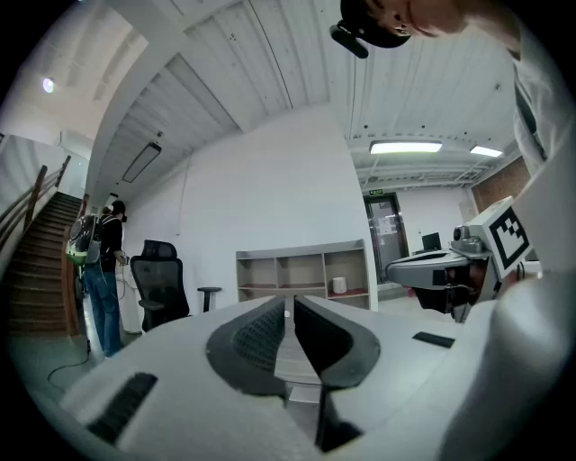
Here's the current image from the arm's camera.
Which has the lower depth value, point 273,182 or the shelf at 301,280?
shelf at 301,280
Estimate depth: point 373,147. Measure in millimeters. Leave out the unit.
1387
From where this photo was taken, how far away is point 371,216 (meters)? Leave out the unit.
3.182
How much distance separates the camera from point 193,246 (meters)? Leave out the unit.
1.278
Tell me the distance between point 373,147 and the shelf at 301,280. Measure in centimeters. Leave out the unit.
174.9
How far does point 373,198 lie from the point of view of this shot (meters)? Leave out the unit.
3.242
